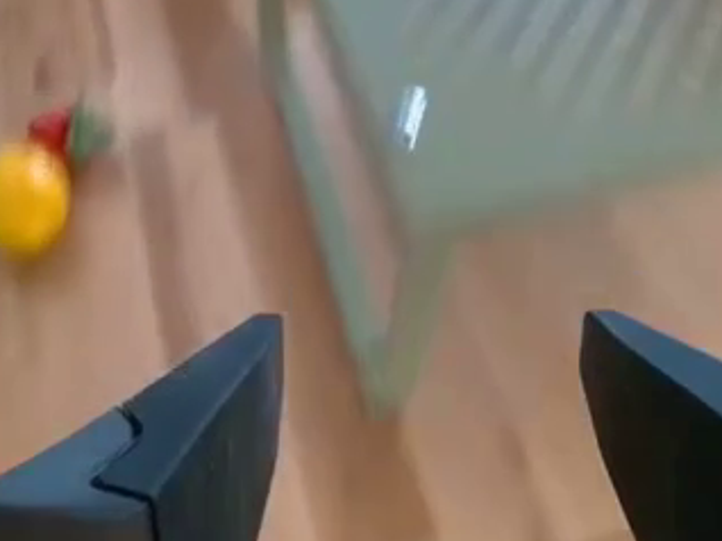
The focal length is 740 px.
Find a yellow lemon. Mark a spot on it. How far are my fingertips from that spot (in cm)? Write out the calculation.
Where the fingertips would meet: pixel (446, 335), depth: about 10.9 cm
Yellow lemon: pixel (21, 178), depth: about 31.6 cm
Forward = object depth - fingertip depth = 31.6 - 10.9 = 20.7 cm
Right of the fingertips: about -16.3 cm
Down from the fingertips: about -3.2 cm
Total distance = sqrt(forward^2 + right^2 + down^2) = sqrt(20.7^2 + (-16.3)^2 + (-3.2)^2) = 26.5 cm
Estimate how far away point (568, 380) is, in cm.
31.1
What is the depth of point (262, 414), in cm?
9.0
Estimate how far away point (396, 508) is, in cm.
28.0
